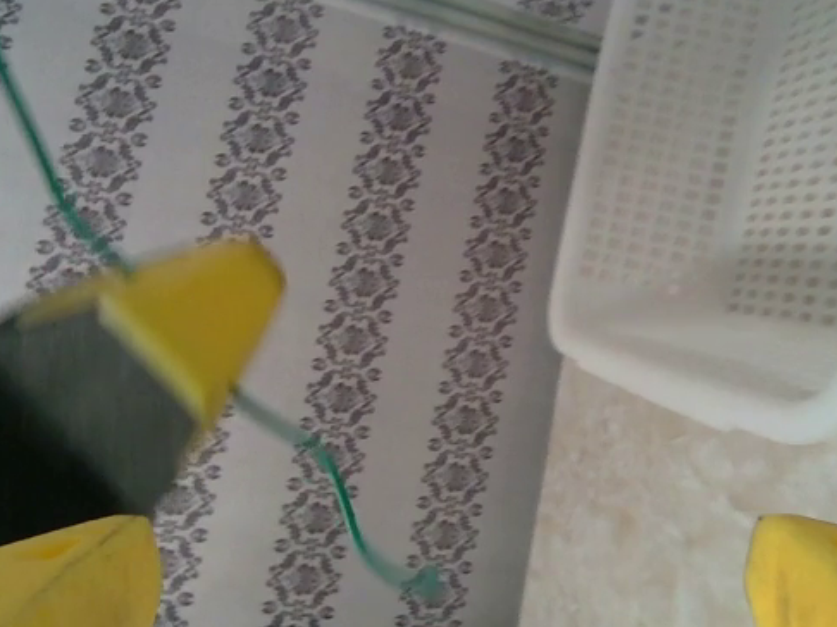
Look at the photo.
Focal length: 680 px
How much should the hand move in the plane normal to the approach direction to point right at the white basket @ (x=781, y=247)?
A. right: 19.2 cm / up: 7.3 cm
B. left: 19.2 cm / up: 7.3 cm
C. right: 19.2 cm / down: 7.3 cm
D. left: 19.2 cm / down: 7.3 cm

C

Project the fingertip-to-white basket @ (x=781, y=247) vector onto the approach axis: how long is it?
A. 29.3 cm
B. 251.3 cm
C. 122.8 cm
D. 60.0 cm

A

